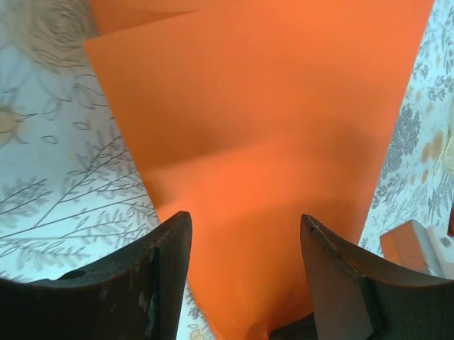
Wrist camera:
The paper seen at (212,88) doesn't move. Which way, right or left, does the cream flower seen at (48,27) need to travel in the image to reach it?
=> right
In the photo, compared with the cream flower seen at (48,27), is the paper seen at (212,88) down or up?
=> down
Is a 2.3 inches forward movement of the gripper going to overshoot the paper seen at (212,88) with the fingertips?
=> no
